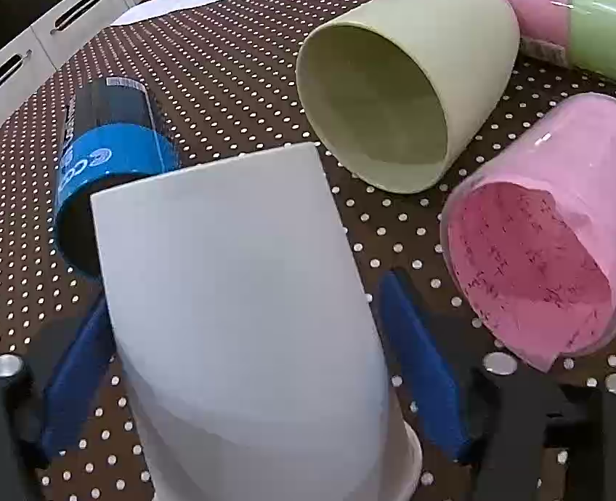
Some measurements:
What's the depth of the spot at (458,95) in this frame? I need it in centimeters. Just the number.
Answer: 14.9
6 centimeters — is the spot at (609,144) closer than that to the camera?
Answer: No.
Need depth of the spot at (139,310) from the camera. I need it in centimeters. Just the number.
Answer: 8.5
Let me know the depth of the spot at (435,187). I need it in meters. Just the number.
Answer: 0.197
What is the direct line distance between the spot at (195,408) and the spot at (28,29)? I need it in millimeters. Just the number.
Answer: 1394
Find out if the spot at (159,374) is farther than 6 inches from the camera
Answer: No.
